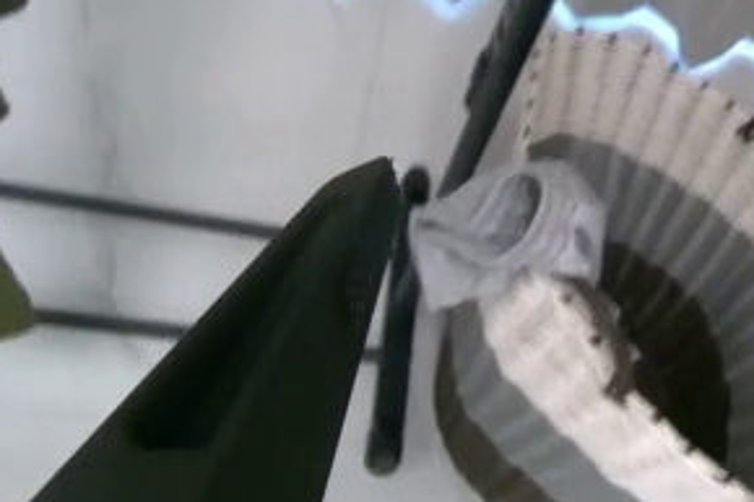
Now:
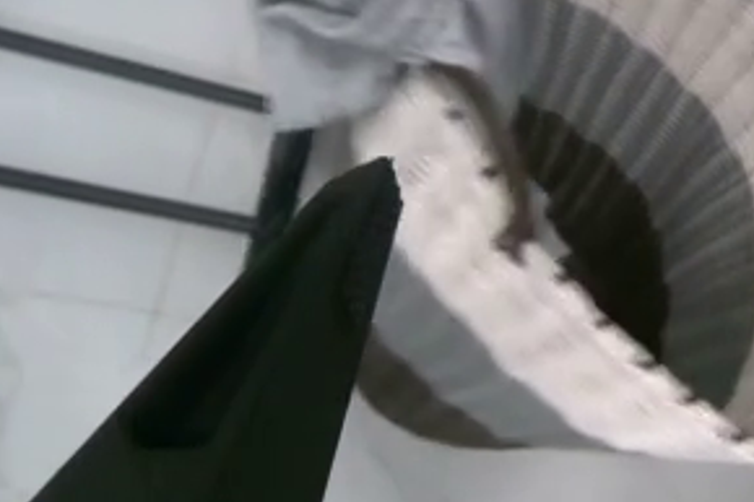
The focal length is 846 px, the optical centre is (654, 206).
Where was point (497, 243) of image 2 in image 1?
[604, 392]
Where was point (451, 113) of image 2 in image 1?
[563, 297]
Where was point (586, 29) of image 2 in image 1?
[647, 180]
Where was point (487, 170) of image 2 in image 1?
[594, 338]
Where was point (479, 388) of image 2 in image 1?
[584, 491]
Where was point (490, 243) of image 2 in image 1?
[598, 391]
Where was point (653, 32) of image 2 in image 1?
[703, 182]
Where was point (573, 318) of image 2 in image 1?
[665, 446]
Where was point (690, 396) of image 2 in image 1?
out of view
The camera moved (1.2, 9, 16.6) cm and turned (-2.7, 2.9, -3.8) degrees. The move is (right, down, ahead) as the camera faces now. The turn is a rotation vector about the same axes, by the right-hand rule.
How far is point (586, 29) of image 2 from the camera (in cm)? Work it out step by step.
Same point in image 1: (647, 180)
Lens distortion: small
Corrected for the turn = (647, 180) rotated by (2.7, -2.9, 3.8) degrees = (607, 138)
Disparity in y = 138 - 29 = 109 px
Pixels from centre = 138 - 206 = -68 px
Depth = (focal length * move down - pixels from centre * move ahead) / disparity = (846 * 9 - (-68) * 16.6) / 109 = (7614 - (-1128.8)) / 109 = 8742.8 / 109 = 80.2 cm
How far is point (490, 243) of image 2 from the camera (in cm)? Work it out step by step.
Same point in image 1: (598, 391)
Lens distortion: small
Corrected for the turn = (598, 391) rotated by (2.7, -2.9, 3.8) degrees = (545, 345)
Disparity in y = 345 - 243 = 102 px
Pixels from centre = 345 - 206 = 139 px
Depth = (focal length * move down - pixels from centre * move ahead) / disparity = (846 * 9 - 139 * 16.6) / 102 = (7614 - 2307.4) / 102 = 5306.6 / 102 = 52.0 cm
